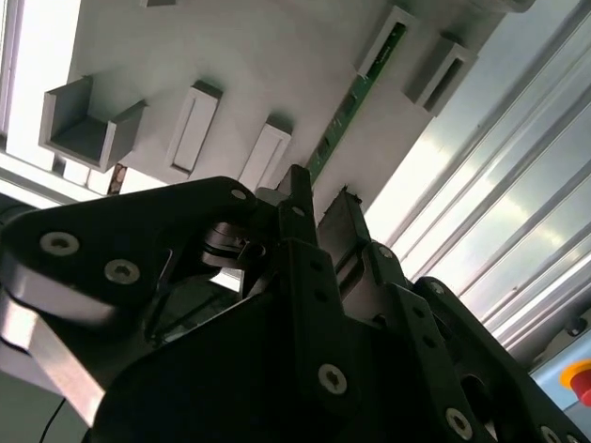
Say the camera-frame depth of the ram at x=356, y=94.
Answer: roughly 21.3 cm
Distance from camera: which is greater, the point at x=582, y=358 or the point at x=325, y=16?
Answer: the point at x=582, y=358
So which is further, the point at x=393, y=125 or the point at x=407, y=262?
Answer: the point at x=407, y=262
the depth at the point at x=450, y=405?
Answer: roughly 6.9 cm
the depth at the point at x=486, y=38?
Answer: roughly 20.3 cm
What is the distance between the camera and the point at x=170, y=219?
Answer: roughly 8.8 cm
